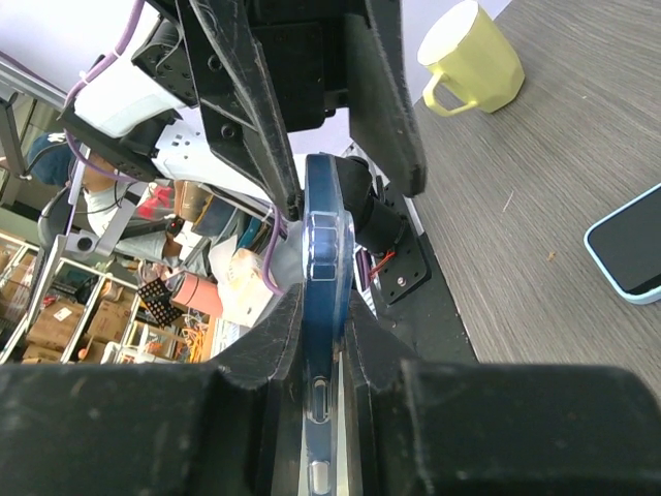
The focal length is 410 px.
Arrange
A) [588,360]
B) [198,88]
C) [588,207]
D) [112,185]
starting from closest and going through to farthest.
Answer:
[198,88], [588,360], [588,207], [112,185]

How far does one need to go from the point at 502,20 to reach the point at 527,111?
21.2 cm

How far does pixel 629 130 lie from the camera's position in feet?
1.139

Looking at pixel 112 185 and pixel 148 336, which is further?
pixel 148 336

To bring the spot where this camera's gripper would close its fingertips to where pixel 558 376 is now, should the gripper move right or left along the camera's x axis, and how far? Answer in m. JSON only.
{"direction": "right", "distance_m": 0.022}

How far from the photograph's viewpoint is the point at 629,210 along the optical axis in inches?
12.05

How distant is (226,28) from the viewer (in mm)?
144

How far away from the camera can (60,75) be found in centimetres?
68.4

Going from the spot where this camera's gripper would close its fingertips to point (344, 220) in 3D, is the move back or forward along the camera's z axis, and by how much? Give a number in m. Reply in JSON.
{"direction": "back", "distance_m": 0.044}

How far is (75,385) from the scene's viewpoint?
3.3cm

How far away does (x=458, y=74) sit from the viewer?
1.467ft

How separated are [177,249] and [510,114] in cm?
128.9

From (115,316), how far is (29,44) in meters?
3.737

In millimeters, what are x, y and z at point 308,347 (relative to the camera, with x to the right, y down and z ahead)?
(-7, 28, 111)

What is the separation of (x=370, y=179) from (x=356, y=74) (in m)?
0.303

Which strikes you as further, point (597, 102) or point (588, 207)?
point (597, 102)

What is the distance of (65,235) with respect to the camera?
22.22 inches

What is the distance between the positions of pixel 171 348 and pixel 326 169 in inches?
149.01

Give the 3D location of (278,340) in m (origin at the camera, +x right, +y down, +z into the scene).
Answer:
(-0.012, 0.021, 0.091)

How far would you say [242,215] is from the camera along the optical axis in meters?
0.891

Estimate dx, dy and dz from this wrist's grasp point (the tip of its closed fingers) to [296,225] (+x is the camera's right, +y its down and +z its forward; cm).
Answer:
(-7.0, -6.3, 69.5)

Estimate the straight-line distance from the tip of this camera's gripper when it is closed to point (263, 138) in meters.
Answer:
0.060

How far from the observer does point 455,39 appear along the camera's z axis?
42.6cm

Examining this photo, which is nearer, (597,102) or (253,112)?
(253,112)

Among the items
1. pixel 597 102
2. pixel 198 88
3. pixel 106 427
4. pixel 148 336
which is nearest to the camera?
pixel 106 427

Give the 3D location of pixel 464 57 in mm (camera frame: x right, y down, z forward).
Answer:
(142, -204, 430)

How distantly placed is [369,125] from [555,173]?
299mm
